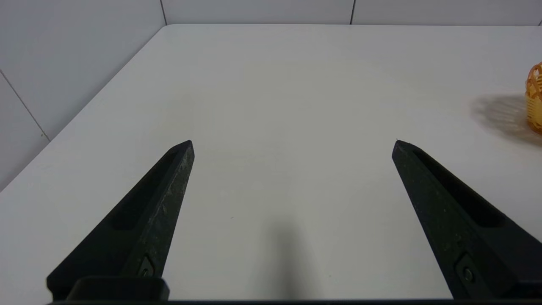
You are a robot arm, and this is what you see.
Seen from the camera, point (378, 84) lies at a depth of 40.6 cm.
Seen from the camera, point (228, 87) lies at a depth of 40.6 cm.
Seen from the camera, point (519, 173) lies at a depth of 27.9 cm.
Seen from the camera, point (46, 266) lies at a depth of 21.6 cm.
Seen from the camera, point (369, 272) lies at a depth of 21.1 cm.
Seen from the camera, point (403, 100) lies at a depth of 37.6 cm.
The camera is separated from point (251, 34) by 54.9 cm.
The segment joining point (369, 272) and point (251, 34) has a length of 48.8 cm.
